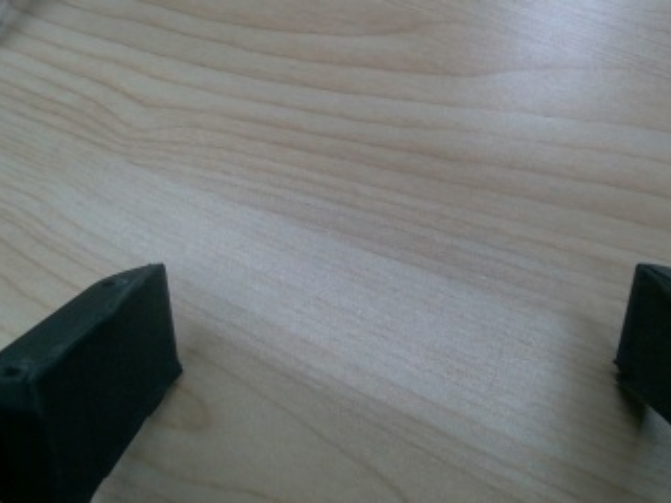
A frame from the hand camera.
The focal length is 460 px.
- What's the distance to the spot at pixel [103, 464] from the camera position? [inches] Leave out the unit.
= 2.6
- Compute the norm of the vector from the spot at pixel [204, 235] to the spot at pixel [219, 93]. [inches] Leave out the unit.
= 1.8
- What depth would a depth sensor at the camera report for the spot at pixel [416, 175]? [inches] Leave out the unit.
= 4.6
- Tell me the distance from the viewpoint to the spot at pixel [103, 28]. [inches] Leave out the unit.
= 5.8
- Estimate depth: the spot at pixel [219, 93]. [inches] Leave out the unit.
= 5.3
- How much distance lies between the spot at pixel [103, 464] and the spot at pixel [625, 256], point to point? [inches] Leave out the unit.
= 4.4
- At what distance from the camera does the spot at pixel [625, 256] appear? [inches] Leave out the unit.
= 4.1
- How far into the scene is the spot at pixel [57, 91], counting from the camera? [inches] Leave out the unit.
= 5.4
